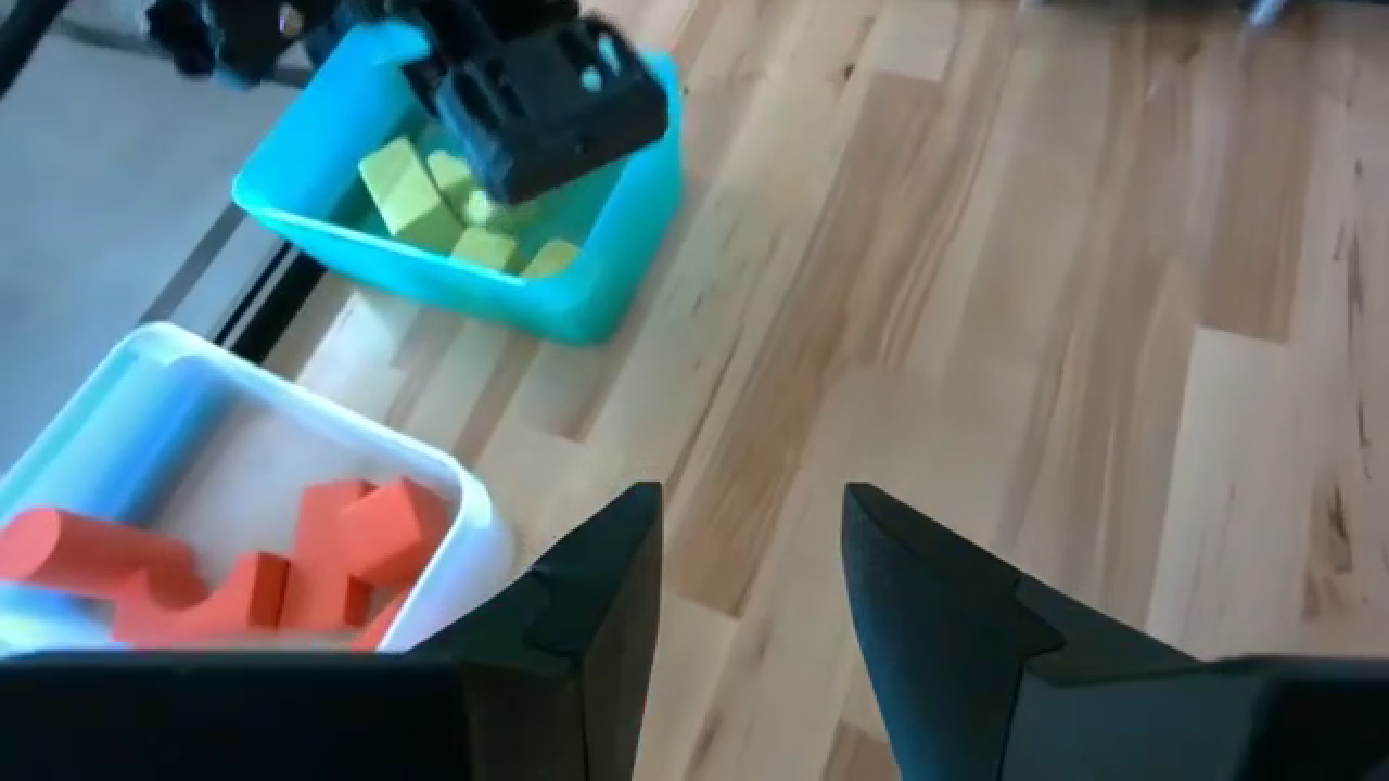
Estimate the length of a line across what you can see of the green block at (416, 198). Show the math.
Actual size ≈ 2.9 cm
Opposite edges: (384, 218), (434, 187)
Apparent size = sqrt((434 - 384)^2 + (218 - 187)^2) = 59 px
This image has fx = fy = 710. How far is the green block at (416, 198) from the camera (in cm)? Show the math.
Depth = focal length * actual size / apparent size = 710 * 2.9 / 59 = 34.9 cm
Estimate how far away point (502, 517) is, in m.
0.295
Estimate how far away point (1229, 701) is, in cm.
4.0
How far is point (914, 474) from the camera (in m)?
0.273
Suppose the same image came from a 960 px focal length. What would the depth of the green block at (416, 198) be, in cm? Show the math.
Depth = focal length * actual size / apparent size = 960 * 2.9 / 59 = 47.2 cm
